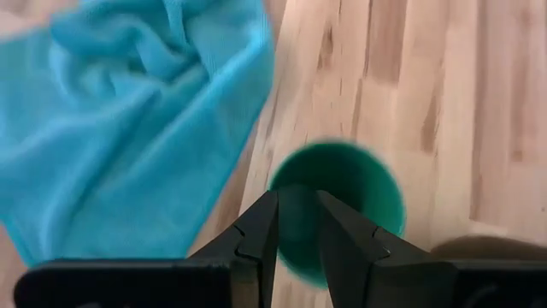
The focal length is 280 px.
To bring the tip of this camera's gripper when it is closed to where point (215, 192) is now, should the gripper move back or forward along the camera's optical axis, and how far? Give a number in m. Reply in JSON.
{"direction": "forward", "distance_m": 0.130}

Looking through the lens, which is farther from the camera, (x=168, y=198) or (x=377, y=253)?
(x=168, y=198)

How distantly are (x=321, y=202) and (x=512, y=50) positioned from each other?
38.0cm

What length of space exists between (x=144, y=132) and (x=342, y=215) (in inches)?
7.71

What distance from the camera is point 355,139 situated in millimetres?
270

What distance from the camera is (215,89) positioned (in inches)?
8.85

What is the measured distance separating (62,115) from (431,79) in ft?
1.173

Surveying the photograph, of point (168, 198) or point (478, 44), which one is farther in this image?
point (478, 44)

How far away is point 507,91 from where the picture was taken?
31.1cm

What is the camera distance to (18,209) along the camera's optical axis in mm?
202

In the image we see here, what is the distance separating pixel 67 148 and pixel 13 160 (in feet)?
0.115

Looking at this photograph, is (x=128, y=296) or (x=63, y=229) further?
(x=63, y=229)

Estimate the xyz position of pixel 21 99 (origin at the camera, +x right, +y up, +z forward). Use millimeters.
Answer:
(-208, 47, 225)

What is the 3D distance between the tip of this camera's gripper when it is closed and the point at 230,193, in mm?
142

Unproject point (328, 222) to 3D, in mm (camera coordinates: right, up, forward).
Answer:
(16, -20, 85)

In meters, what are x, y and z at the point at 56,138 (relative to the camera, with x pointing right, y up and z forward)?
(-0.162, 0.014, 0.202)

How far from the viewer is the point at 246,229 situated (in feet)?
0.236

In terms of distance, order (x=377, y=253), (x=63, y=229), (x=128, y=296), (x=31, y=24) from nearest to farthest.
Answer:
(x=128, y=296)
(x=377, y=253)
(x=63, y=229)
(x=31, y=24)

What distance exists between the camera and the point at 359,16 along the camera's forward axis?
0.300 meters

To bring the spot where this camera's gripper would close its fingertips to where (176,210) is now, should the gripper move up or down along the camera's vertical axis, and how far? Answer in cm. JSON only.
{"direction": "down", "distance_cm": 2.6}

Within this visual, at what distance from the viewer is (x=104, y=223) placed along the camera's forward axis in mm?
223

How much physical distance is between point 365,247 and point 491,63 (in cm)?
36.3

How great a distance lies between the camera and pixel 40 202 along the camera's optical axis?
0.204m

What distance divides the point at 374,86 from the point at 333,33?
0.233ft

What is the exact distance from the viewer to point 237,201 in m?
0.242

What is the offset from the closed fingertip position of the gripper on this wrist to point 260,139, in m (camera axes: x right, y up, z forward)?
(-0.024, 0.034, 0.146)

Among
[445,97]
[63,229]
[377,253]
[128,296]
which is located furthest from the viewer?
[445,97]
